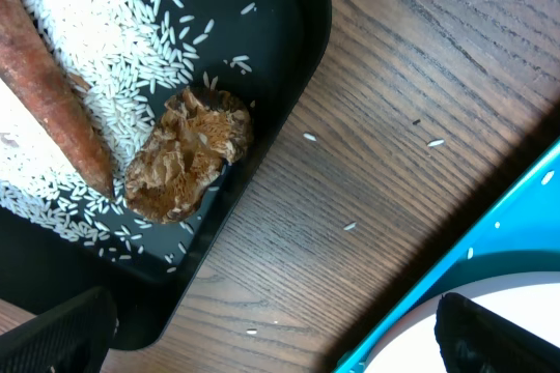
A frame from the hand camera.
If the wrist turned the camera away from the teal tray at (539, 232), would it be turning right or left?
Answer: left
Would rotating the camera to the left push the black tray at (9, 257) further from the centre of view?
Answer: no
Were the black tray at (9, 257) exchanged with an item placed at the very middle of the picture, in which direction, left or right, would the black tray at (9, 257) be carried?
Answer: right
